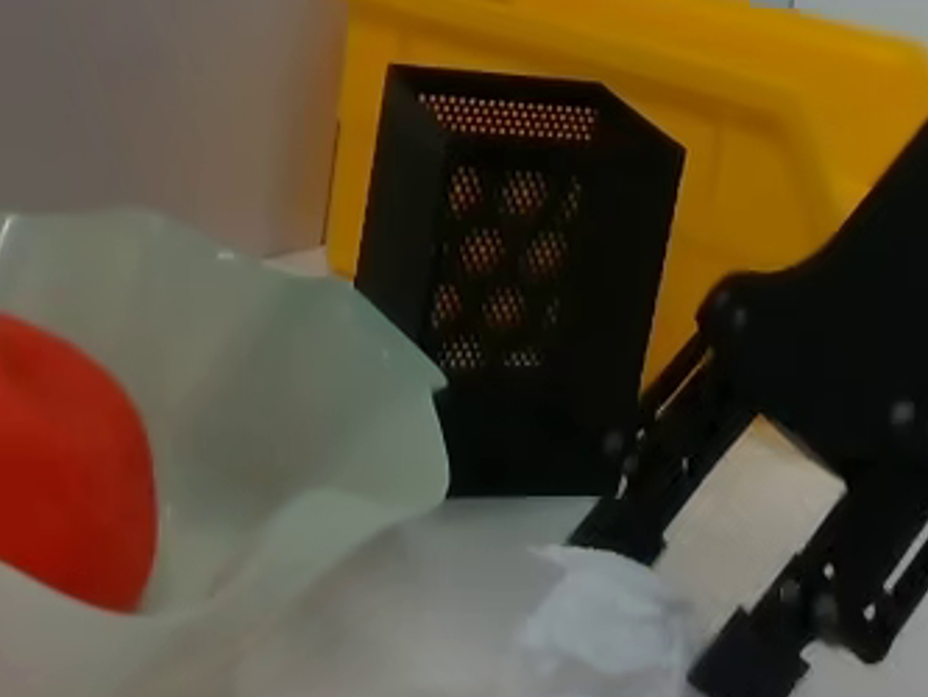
[request] Not the length, the width: how wide is the pen holder near [519, 190]?
[reply] 9.2 cm, roughly.
[request] Looking at this picture, how long is the pen holder near [519, 190]?
[reply] Around 13.1 cm long.
[request] What's the distance from my viewpoint to the pen holder near [519, 190]?
[reply] 46.3 cm, roughly.
